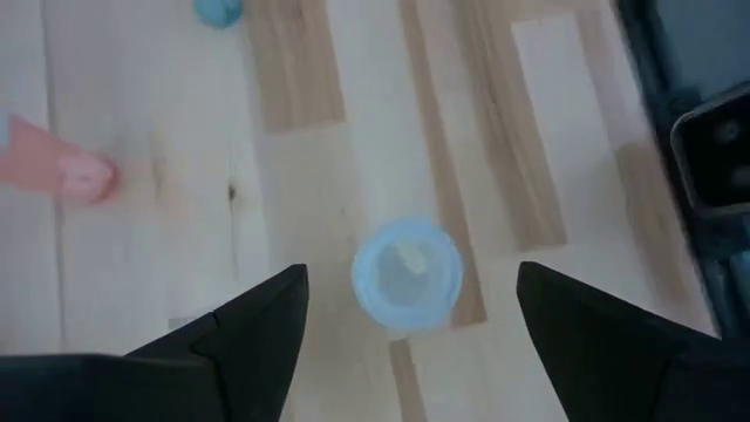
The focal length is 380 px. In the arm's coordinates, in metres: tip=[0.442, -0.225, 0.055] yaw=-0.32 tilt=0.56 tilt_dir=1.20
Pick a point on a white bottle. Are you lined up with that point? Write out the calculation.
White bottle: at (407, 278)
Going straight down, the gripper lands at: (413, 281)
Error right in the image: about -0.002 m
Error up in the image: about 0.000 m
Image right, in the arm's axes = (cos(yaw), sin(yaw)) = (cos(-0.32), sin(-0.32)) = (0.949, -0.315)
Image up, in the arm's axes = (-sin(yaw), cos(yaw)) = (0.315, 0.949)
Move = error right * image right + error up * image up = -0.002 * (0.949, -0.315) + 0.000 * (0.315, 0.949) = (-0.002, 0.001) m
Goal = tip + move = (0.442, -0.225) + (-0.002, 0.001) = (0.440, -0.224) m
Length of the move = sqrt((-0.002)^2 + 0.001^2) = 0.002 m
Lined up (within 0.02 m)? 0.002 < 0.02, so yes
